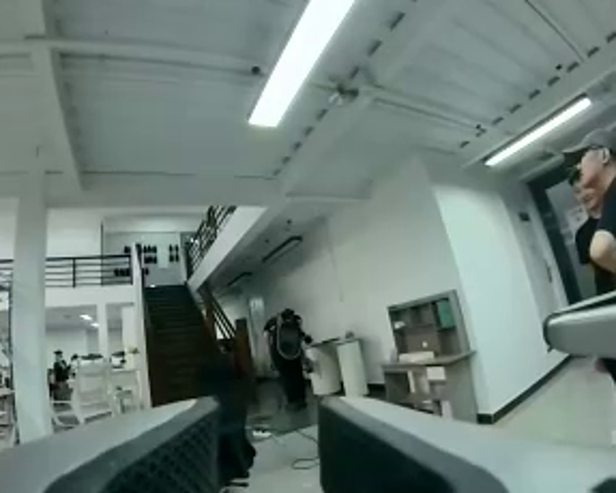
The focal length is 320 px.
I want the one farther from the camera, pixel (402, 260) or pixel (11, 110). pixel (402, 260)
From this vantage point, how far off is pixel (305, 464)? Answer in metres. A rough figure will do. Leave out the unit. 2.7
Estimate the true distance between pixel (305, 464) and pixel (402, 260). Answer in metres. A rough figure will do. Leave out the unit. 2.4
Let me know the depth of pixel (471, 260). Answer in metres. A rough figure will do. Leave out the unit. 3.2
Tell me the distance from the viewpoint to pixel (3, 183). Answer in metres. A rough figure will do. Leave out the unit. 2.1
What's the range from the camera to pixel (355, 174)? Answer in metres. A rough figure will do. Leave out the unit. 3.8
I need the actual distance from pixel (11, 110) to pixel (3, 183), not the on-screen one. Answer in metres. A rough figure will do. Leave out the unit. 0.9
